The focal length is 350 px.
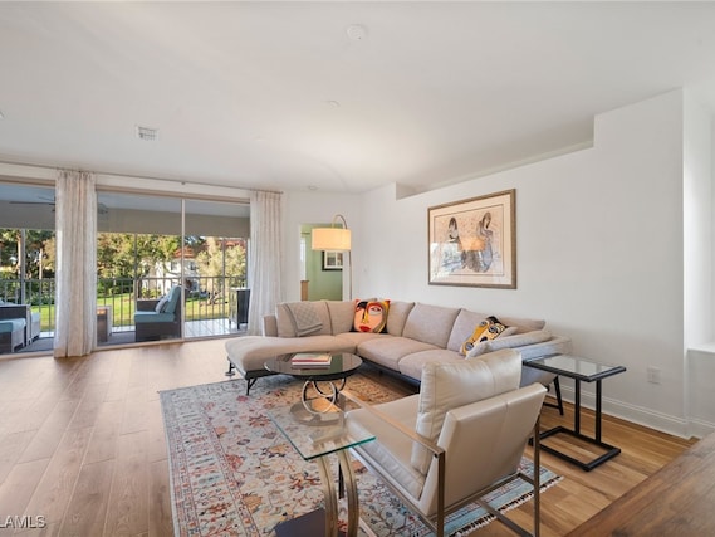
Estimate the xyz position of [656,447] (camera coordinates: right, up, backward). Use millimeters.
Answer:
(2136, -1275, -2458)

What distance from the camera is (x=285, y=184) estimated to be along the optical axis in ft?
19.3

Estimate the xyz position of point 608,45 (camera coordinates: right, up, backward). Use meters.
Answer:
(1.58, 1.40, -2.17)

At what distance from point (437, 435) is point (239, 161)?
14.1 feet

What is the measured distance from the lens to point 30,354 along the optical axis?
190 inches

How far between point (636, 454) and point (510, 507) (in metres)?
1.22

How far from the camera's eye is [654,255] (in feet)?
9.07

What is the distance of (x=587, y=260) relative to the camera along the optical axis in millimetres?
3177

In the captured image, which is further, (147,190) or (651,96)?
(147,190)

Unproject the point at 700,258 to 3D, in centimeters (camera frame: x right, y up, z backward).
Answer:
(281, 8, -282)

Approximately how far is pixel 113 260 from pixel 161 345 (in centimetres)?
153

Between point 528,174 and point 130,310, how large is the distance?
6.21 meters

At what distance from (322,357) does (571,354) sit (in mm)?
2253

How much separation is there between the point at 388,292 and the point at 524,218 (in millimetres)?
2613

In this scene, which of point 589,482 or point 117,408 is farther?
point 117,408

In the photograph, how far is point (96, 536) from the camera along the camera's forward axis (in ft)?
5.36

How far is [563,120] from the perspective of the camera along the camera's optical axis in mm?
3228

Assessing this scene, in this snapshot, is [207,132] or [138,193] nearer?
[207,132]

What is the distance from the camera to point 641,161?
2.83 m

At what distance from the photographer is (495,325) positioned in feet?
10.5

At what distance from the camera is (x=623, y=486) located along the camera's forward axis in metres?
1.99

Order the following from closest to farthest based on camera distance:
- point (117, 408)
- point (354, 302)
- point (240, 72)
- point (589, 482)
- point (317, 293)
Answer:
point (589, 482) < point (240, 72) < point (117, 408) < point (354, 302) < point (317, 293)

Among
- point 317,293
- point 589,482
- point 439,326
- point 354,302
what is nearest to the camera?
point 589,482
